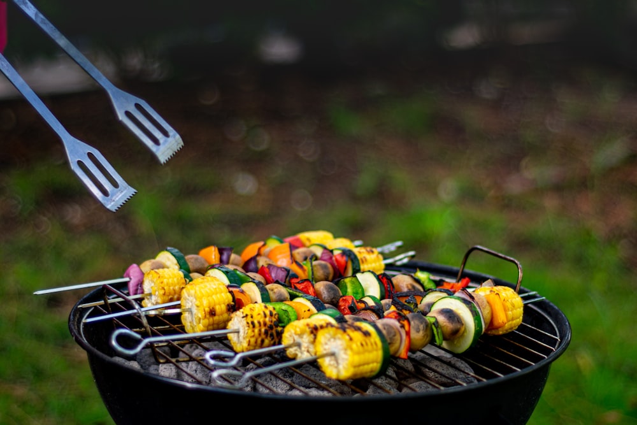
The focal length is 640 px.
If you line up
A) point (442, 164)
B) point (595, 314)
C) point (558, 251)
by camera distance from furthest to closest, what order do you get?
point (442, 164) → point (558, 251) → point (595, 314)

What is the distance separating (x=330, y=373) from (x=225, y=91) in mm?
5965

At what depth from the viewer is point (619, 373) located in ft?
13.0

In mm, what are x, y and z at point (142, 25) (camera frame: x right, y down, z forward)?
(-1845, -1962, 6660)

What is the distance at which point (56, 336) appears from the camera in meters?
4.23

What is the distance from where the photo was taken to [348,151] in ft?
22.3

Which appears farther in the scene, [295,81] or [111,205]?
[295,81]

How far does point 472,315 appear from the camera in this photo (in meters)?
2.07

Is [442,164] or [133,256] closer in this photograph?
[133,256]

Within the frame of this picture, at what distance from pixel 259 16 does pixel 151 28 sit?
118cm

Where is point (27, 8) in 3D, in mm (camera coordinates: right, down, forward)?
(-953, -666, 2078)

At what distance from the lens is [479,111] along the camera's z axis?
298 inches

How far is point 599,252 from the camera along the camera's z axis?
17.4 feet

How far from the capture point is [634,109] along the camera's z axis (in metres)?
7.36

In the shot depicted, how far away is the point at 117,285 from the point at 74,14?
4524 mm

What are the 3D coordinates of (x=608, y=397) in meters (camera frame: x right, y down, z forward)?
(1.69, 1.07, 3.70)

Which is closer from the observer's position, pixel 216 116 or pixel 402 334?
pixel 402 334

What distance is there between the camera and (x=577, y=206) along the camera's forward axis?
5961 millimetres

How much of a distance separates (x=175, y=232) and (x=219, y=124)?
6.06ft

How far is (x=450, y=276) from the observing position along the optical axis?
2855mm

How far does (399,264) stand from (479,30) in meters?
6.23

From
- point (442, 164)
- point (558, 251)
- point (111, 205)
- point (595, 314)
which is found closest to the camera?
point (111, 205)

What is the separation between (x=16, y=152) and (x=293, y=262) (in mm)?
4527
